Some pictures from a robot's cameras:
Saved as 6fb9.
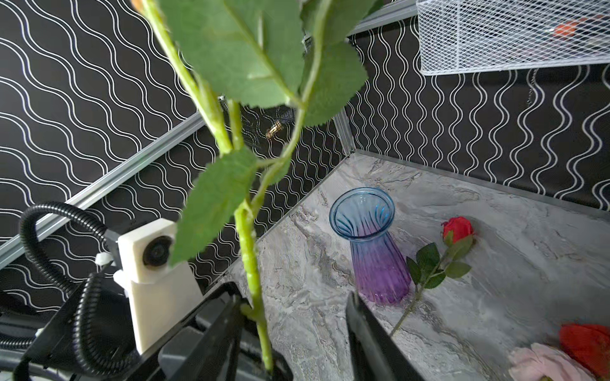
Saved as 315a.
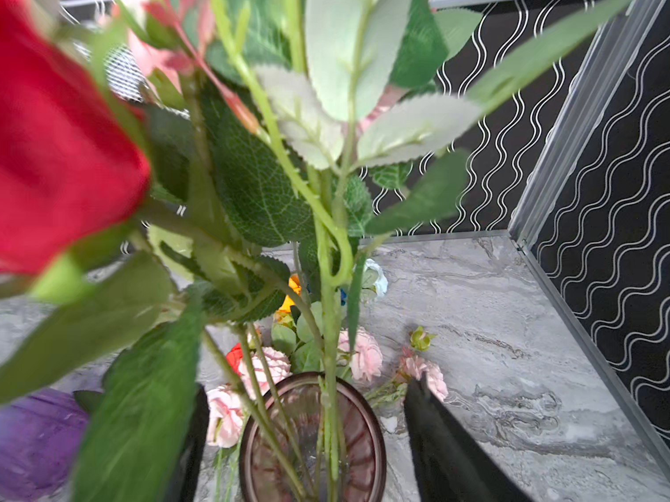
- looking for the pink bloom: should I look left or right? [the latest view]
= left
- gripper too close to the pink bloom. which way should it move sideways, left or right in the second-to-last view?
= left
